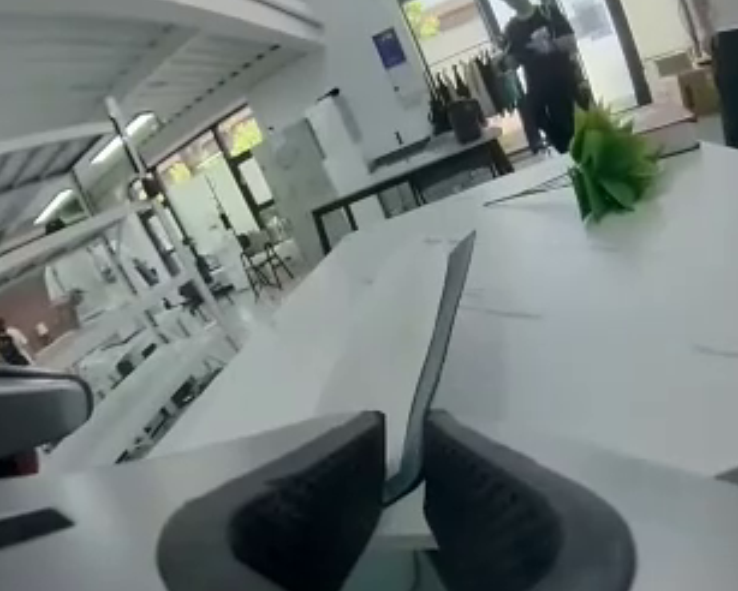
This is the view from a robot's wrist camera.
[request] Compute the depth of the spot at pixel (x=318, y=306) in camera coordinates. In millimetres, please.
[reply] 561
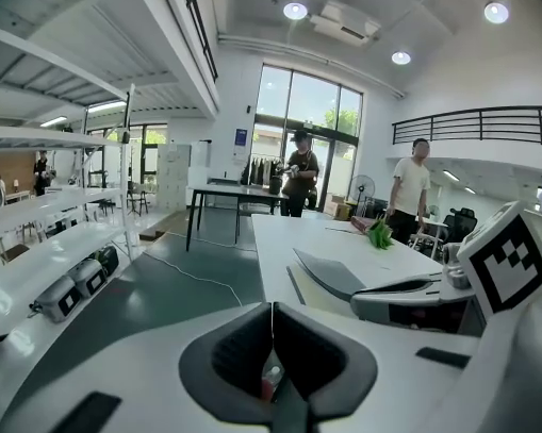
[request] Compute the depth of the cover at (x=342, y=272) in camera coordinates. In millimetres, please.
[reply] 360
